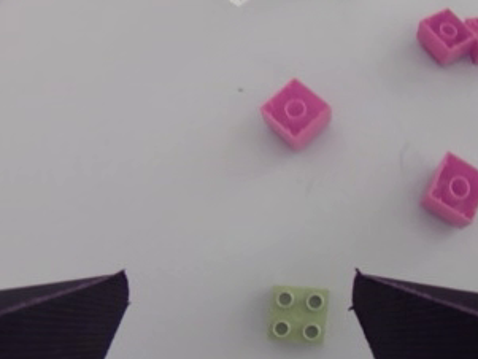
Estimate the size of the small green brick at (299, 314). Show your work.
Physical size: about 3.0 cm
Endpoints: (270, 312), (326, 316)
Apparent size = sqrt((326 - 270)^2 + (316 - 312)^2) = 56 px
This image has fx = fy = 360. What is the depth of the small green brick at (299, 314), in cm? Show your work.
Depth = focal length * physical size / apparent size = 360 * 3.0 / 56 = 19.3 cm
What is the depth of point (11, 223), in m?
0.272
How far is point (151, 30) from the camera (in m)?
0.293
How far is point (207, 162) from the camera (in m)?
0.241
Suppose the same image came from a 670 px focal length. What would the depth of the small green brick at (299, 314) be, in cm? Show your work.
Depth = focal length * physical size / apparent size = 670 * 3.0 / 56 = 35.9 cm
